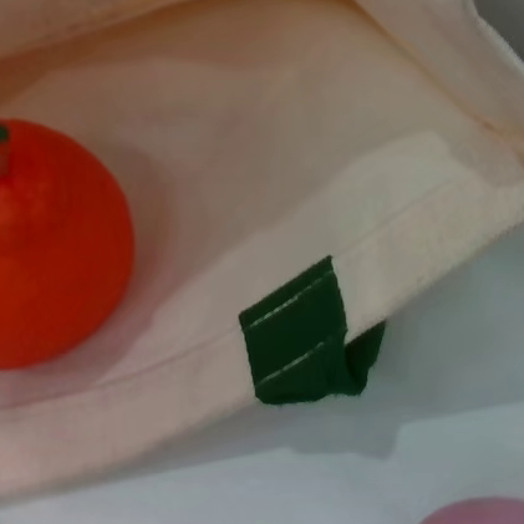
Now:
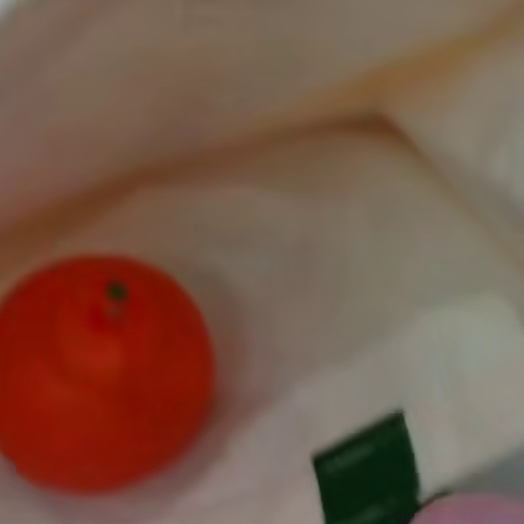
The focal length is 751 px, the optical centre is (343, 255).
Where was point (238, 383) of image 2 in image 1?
[162, 256]
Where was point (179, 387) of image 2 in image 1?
[86, 250]
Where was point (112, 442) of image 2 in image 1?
[15, 309]
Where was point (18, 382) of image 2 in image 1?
out of view
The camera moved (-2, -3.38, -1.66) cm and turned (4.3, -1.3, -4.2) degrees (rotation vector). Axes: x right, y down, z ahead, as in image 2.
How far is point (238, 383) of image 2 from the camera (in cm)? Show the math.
Same point in image 1: (162, 256)
Lens distortion: small
With the camera's turn undone = (162, 256) rotated by (-4.3, 1.3, 4.2) degrees = (178, 300)
Disparity in y = 300 - 383 = -83 px
Pixels from centre = 300 - 255 = 45 px
Depth = (focal length · move down - pixels from centre · move ahead) / disparity = (751 · (-3.38) - 45 · (-1.66)) / (-83) = (-2538.38 - (-74.7)) / (-83) = -2463.68 / (-83) = 29.7 cm
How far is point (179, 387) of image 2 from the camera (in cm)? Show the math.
Same point in image 1: (86, 250)
Lens distortion: small
With the camera's turn undone = (86, 250) rotated by (-4.3, 1.3, 4.2) degrees = (104, 288)
Disparity in y = 288 - 387 = -99 px
Pixels from centre = 288 - 255 = 33 px
Depth = (focal length · move down - pixels from centre · move ahead) / disparity = (751 · (-3.38) - 33 · (-1.66)) / (-99) = (-2538.38 - (-54.78)) / (-99) = -2483.6 / (-99) = 25.1 cm
